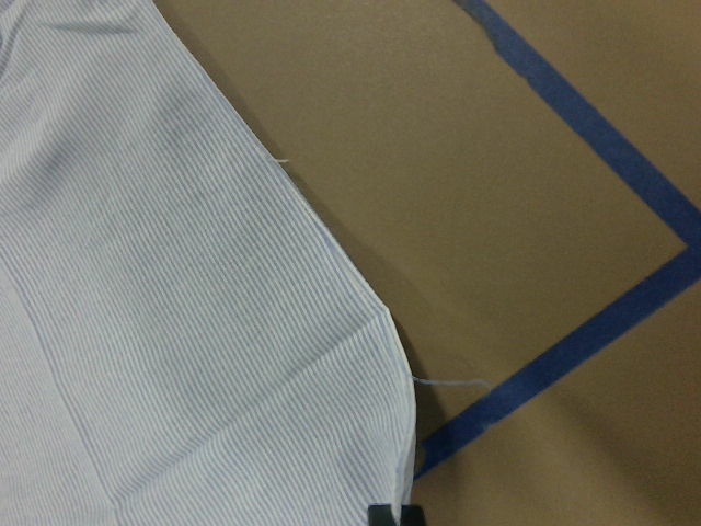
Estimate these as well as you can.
Compute the depth of pixel (169, 27) in camera coordinates. (Unit: mm)

245 millimetres.

Compute the depth of pixel (657, 107) in camera coordinates. (Unit: mm)

169 millimetres.

Compute the depth of pixel (431, 435) in camera coordinates. (Unit: mm)

186 millimetres.

